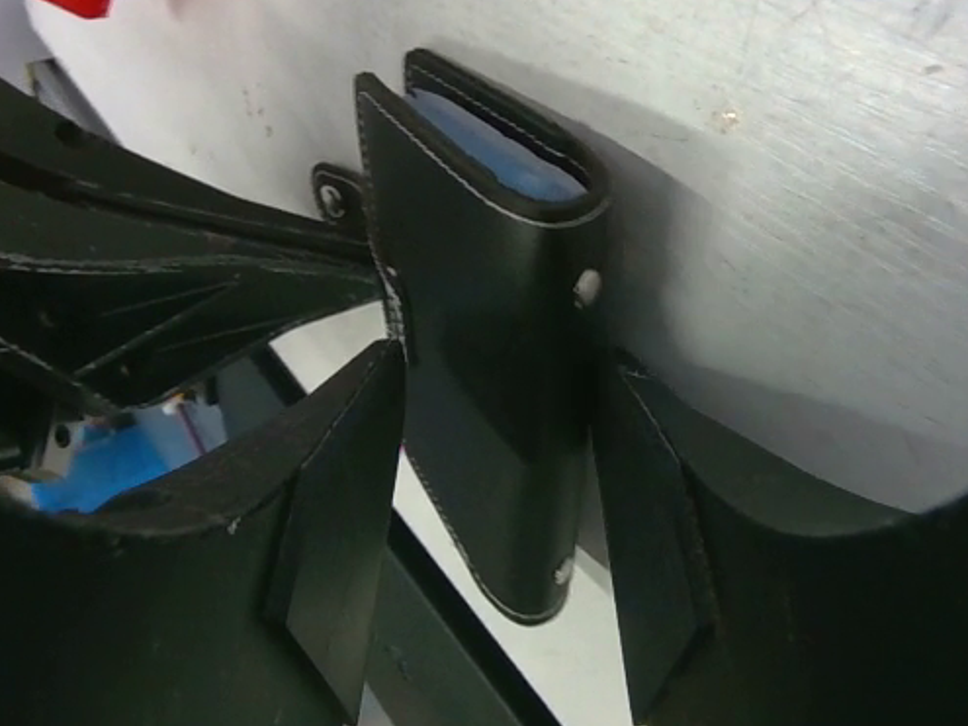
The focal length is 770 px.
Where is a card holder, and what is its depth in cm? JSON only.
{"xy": [487, 200], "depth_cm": 12.2}
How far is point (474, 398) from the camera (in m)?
0.152
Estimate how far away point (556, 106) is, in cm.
14.0
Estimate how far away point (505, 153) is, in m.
0.140
